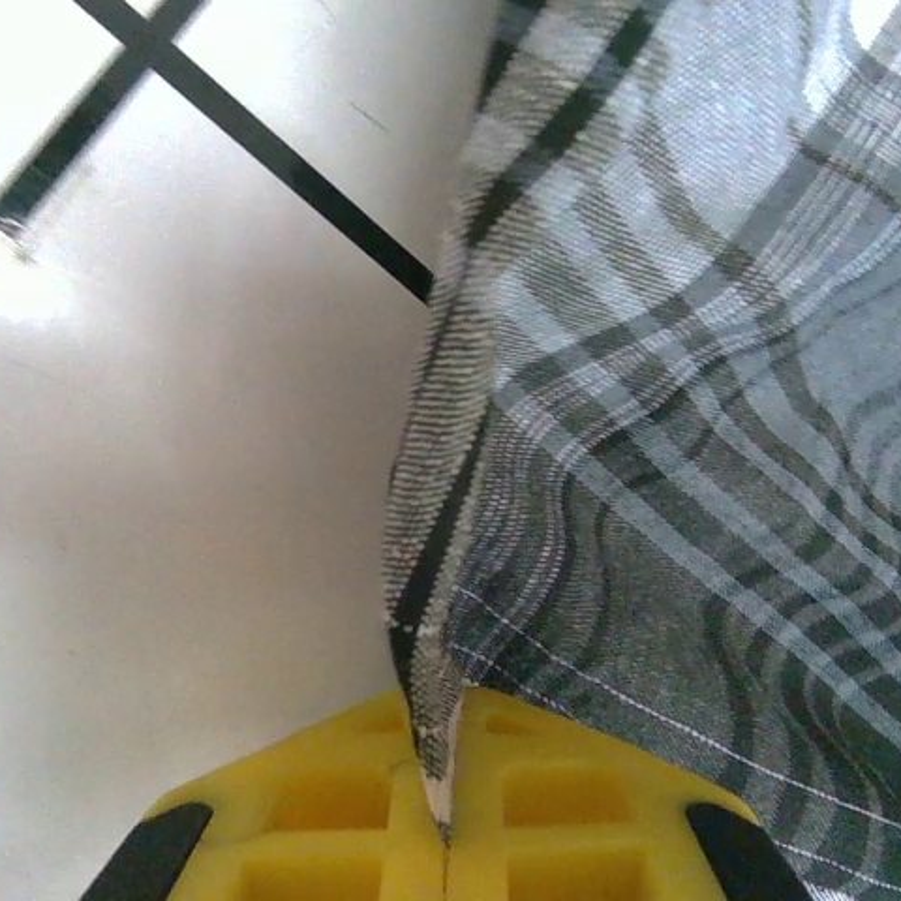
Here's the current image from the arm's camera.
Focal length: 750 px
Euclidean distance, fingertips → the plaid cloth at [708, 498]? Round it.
2 inches
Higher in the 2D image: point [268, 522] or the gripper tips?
point [268, 522]
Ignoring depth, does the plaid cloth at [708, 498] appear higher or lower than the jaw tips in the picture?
higher
